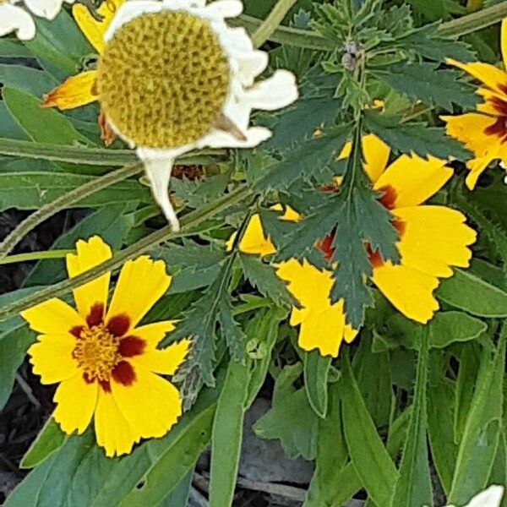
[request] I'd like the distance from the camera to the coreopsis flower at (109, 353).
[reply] It's about 37.1cm away.
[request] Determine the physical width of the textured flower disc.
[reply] Close to 2.1cm.
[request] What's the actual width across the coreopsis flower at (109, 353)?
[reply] That'd be about 4.8cm.
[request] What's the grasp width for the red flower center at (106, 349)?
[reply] Around 1.6cm, I'd say.
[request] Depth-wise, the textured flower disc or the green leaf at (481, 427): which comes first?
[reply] The textured flower disc is in front.
